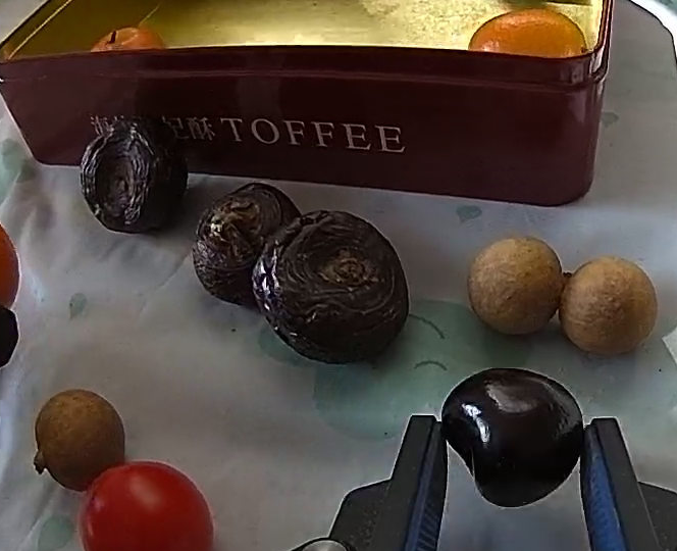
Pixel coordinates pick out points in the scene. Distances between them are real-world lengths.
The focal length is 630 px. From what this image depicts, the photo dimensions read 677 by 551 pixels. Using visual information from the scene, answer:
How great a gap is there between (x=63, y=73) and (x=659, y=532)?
0.730 ft

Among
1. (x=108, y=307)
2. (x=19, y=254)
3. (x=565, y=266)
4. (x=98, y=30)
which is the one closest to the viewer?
(x=565, y=266)

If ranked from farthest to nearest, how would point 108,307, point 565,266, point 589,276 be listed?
1. point 108,307
2. point 565,266
3. point 589,276

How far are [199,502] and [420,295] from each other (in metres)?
0.080

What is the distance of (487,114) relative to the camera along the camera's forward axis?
16.2 centimetres

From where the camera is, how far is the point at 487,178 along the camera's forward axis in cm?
17.9

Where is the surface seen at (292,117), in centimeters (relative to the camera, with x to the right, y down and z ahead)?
(-1.5, -4.7, 18.6)

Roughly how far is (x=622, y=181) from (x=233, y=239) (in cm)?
11.9

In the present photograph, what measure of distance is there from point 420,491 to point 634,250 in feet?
0.349

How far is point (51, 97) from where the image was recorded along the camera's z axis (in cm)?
21.6

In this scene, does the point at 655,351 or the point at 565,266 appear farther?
the point at 565,266

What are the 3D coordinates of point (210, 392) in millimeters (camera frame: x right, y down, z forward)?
(-35, 30, 163)

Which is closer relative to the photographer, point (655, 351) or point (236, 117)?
point (655, 351)

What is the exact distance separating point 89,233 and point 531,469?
6.77 inches

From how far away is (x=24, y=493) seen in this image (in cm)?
15.4

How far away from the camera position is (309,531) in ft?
0.441

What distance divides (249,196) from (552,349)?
0.305 ft

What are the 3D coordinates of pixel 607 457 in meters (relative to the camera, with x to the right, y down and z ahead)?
(0.044, 0.031, 0.095)

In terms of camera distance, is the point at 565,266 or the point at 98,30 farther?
the point at 98,30

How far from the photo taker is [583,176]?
0.173 metres

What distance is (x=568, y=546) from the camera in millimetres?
119

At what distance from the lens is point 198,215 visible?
8.15 inches

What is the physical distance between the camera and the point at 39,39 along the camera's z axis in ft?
0.803
